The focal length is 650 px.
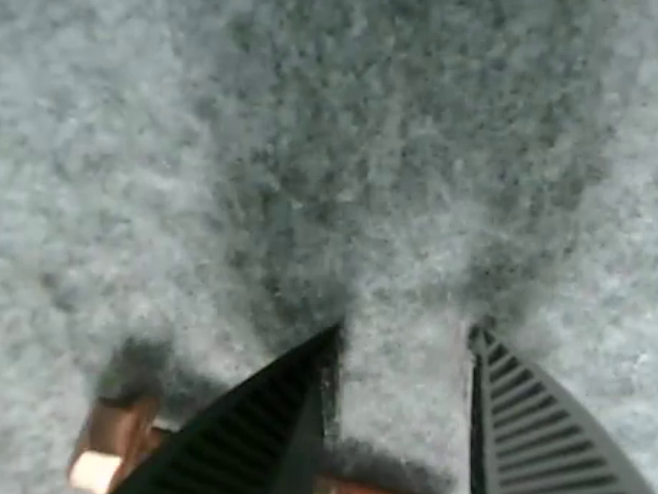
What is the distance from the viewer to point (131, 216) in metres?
0.11

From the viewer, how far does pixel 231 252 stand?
11.0 cm

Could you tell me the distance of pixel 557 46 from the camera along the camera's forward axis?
0.347 feet

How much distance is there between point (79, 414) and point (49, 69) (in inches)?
2.28

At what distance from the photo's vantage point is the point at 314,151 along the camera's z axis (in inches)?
4.18

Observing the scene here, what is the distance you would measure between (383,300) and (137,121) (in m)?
0.05

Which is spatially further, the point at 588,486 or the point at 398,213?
the point at 398,213

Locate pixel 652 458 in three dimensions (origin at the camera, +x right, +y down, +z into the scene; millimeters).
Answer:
(68, 45, 134)

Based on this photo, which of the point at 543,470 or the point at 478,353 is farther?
the point at 478,353

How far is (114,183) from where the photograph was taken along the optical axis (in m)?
0.10

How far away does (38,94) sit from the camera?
0.10m

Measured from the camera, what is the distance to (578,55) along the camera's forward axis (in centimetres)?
10.7

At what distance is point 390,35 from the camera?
102 mm

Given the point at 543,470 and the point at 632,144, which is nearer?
the point at 543,470

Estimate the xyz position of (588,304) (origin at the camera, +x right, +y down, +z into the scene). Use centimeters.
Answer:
(4.9, 1.1, 12.1)

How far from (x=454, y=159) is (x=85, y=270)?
2.50 inches

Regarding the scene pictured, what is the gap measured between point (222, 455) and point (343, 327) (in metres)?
0.03

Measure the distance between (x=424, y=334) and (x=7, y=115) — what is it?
0.08 meters

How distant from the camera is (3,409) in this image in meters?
0.11

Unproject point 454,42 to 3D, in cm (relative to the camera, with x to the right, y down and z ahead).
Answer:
(2.0, -3.3, 10.4)
